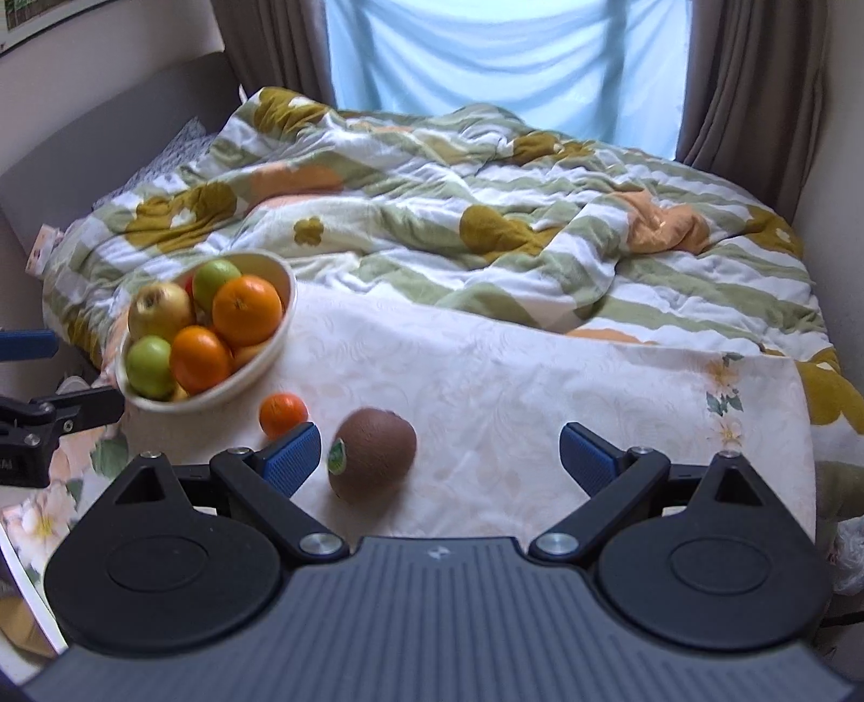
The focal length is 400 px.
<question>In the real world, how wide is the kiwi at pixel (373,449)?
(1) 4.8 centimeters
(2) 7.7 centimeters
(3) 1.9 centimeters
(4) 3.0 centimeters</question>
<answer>1</answer>
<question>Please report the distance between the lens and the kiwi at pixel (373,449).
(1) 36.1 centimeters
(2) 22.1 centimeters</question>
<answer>2</answer>
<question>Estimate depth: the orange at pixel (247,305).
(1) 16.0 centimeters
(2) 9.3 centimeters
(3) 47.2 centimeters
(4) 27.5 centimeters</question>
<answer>4</answer>
